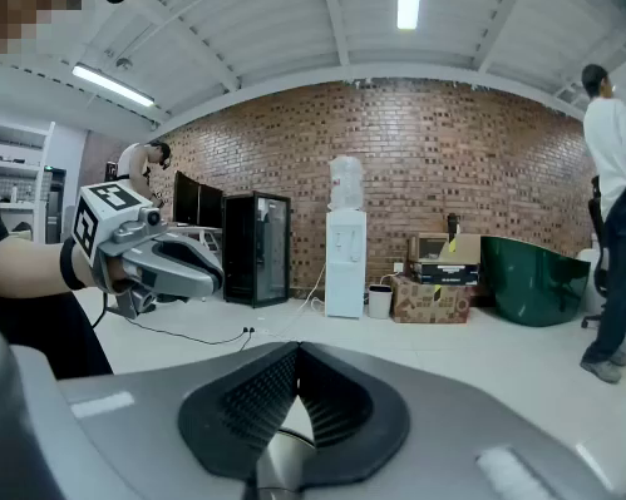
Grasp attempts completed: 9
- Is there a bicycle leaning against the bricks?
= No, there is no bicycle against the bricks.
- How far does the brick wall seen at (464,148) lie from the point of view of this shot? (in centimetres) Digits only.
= 150
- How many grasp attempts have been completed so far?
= So far, 9 grasp attempts have been completed.
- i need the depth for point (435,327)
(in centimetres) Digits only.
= 121
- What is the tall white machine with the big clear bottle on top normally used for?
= Dispensing drinking water
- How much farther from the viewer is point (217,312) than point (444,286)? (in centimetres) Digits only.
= 20
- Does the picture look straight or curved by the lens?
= Curved by a wide-angle lens
